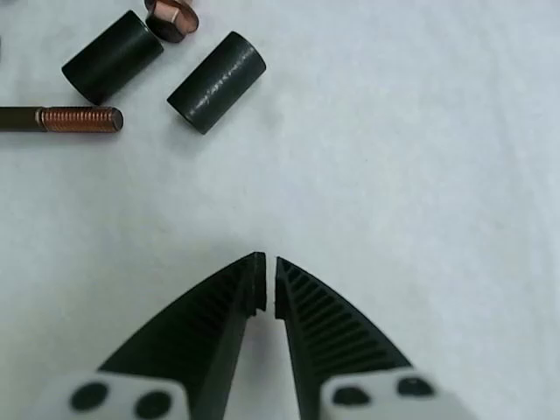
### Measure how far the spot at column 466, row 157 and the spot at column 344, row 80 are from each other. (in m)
Roughly 0.054 metres.

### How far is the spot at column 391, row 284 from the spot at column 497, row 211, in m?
Roughly 0.046 metres.

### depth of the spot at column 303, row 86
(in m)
Roughly 0.152 metres.

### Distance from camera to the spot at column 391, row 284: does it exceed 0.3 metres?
No.

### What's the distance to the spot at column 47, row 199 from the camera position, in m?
Roughly 0.157 metres.

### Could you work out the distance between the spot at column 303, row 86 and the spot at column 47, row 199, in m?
Roughly 0.110 metres.

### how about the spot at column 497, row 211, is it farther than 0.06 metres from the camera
Yes.

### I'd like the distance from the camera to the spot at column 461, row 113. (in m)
Roughly 0.145 metres.

